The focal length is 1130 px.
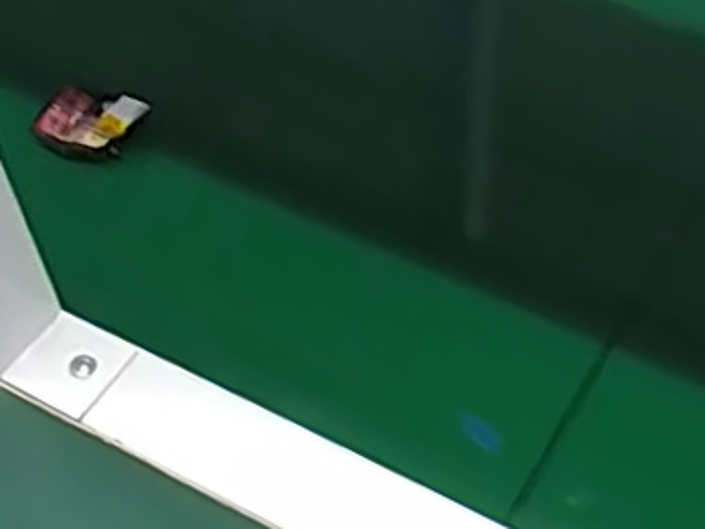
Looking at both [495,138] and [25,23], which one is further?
[495,138]

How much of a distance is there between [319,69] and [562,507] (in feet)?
1.362

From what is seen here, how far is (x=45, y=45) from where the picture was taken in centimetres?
60.7

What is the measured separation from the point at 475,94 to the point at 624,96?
125mm

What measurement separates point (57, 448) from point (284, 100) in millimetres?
367

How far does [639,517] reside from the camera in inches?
16.22

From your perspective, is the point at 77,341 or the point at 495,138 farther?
the point at 495,138

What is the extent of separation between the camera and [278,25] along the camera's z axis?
28.00 inches

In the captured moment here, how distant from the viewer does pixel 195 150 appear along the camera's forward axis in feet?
2.376

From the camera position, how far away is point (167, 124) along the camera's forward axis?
0.695 m

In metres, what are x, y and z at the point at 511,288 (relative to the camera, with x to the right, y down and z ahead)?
(0.140, 0.021, 0.987)

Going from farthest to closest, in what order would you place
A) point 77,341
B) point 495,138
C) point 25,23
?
point 495,138 > point 25,23 > point 77,341

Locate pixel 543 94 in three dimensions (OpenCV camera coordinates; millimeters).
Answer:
(152, -135, 888)

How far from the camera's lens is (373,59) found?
2.554ft

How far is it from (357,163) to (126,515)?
45.9 centimetres

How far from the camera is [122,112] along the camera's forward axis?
53.6 centimetres

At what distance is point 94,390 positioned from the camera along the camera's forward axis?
0.453 meters

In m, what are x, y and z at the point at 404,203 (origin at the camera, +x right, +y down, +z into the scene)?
(0.042, -0.049, 0.903)

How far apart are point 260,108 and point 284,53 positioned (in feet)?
0.131

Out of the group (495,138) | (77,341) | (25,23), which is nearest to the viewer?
(77,341)

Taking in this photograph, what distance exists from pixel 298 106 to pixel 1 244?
364 mm

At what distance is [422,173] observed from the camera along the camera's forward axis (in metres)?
0.891
